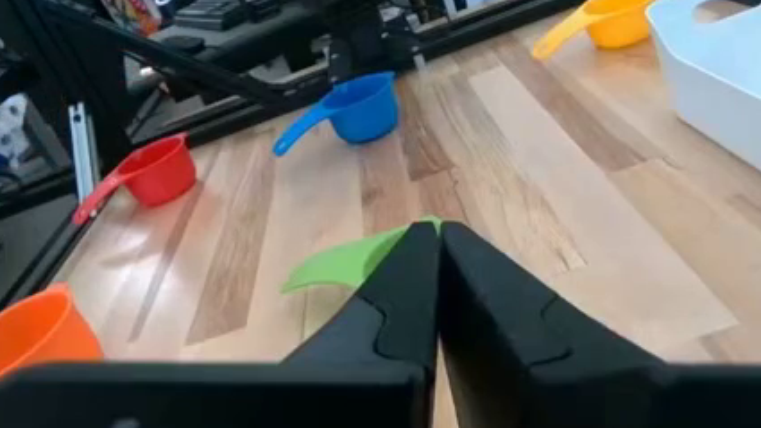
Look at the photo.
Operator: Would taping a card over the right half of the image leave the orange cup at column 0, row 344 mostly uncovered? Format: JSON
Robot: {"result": "yes"}
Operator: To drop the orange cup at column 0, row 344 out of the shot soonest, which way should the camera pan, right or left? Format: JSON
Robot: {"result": "right"}
